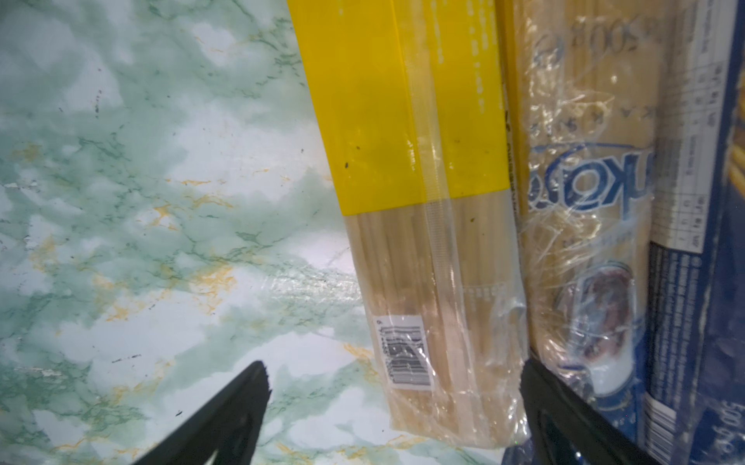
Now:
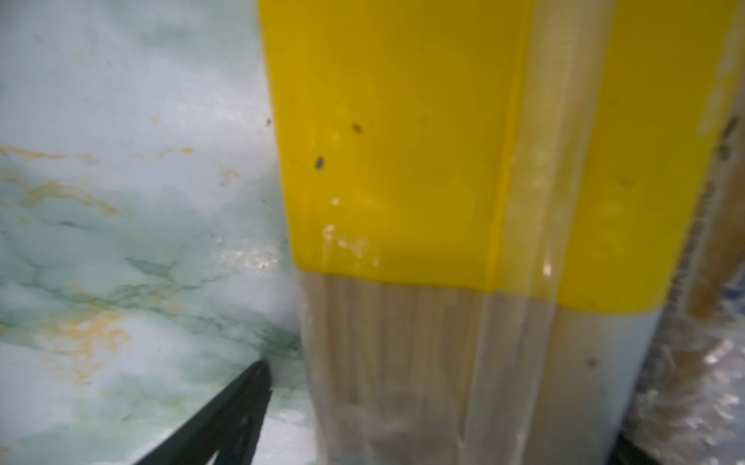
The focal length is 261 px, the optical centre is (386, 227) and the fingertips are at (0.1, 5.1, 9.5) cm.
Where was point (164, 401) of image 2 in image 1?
[253, 324]
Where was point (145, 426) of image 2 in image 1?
[242, 343]
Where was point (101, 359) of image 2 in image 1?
[221, 296]
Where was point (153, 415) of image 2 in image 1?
[247, 335]
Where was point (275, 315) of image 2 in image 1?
[311, 259]
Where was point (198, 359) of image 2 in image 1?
[271, 293]
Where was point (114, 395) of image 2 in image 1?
[226, 320]
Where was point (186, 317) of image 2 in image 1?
[265, 265]
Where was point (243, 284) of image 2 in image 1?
[293, 241]
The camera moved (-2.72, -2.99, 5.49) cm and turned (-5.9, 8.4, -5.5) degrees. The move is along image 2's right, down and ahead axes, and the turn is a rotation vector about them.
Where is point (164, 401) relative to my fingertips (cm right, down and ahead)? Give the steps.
Match in image 1: (253, 324)
Lens distortion: small
Corrected for the turn = (253, 324) rotated by (5.9, -8.4, 5.5) degrees = (198, 286)
Parallax in y = 286 - 401 = -115 px
Pixels from centre = 286 - 227 = 59 px
Depth = (focal length * move down - pixels from centre * move ahead) / parallax = (261 * (-2.99) - 59 * 5.49) / (-115) = (-780.39 - 323.91) / (-115) = -1104.3 / (-115) = 9.6 cm
Right of the camera: about -8.2 cm
Down from the camera: about 6.0 cm
From the fingertips = (right, down, depth) - fingertips = (-8.2, 6.0, 9.6) - (0.1, 5.1, 9.5) = (-8.3, 0.9, 0.1) cm
Between the fingers? no
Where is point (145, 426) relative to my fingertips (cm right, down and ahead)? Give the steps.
Match in image 1: (242, 343)
Lens distortion: small
Corrected for the turn = (242, 343) rotated by (5.9, -8.4, 5.5) degrees = (184, 305)
Parallax in y = 305 - 426 = -121 px
Pixels from centre = 305 - 227 = 78 px
Depth = (focal length * move down - pixels from centre * move ahead) / parallax = (261 * (-2.99) - 78 * 5.49) / (-121) = (-780.39 - 428.22) / (-121) = -1208.61 / (-121) = 10.0 cm
Right of the camera: about -9.3 cm
Down from the camera: about 7.1 cm
From the fingertips = (right, down, depth) - fingertips = (-9.3, 7.1, 10.0) - (0.1, 5.1, 9.5) = (-9.4, 2.0, 0.5) cm
Between the fingers? no
